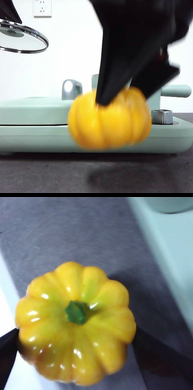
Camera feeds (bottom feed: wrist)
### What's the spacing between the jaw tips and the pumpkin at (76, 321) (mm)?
Around 27mm, I'd say.

